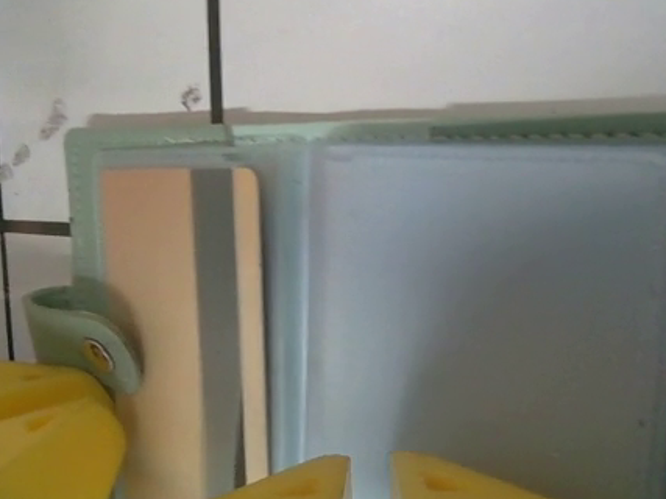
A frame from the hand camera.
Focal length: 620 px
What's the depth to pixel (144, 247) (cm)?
13.8 cm

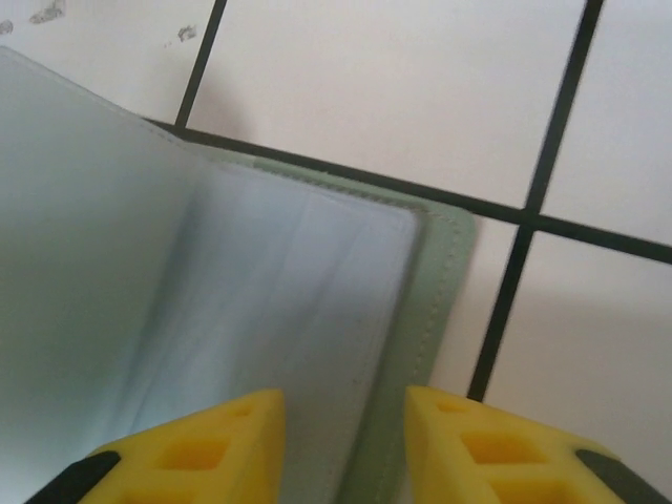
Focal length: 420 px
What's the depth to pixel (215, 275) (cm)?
10.8 cm

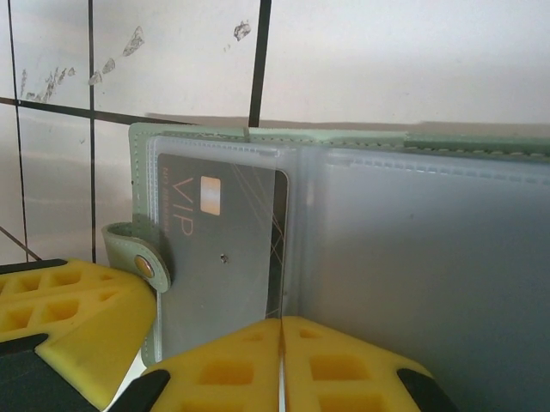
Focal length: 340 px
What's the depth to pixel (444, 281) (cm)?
6.7 cm

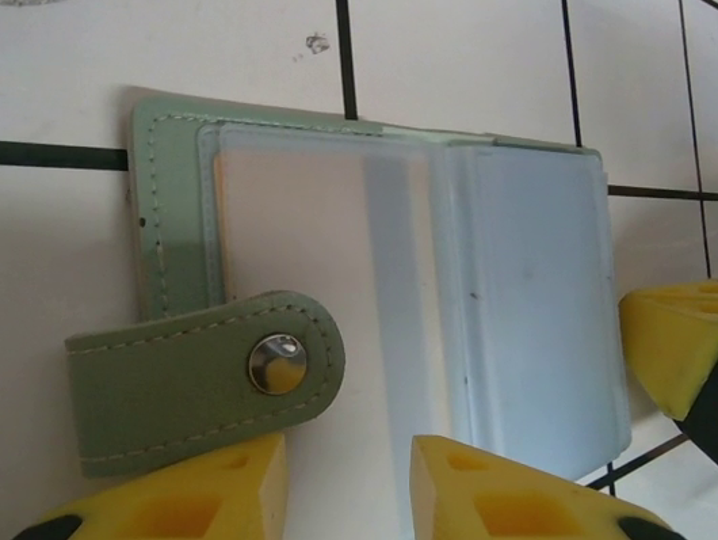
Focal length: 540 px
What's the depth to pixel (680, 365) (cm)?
16.0 cm

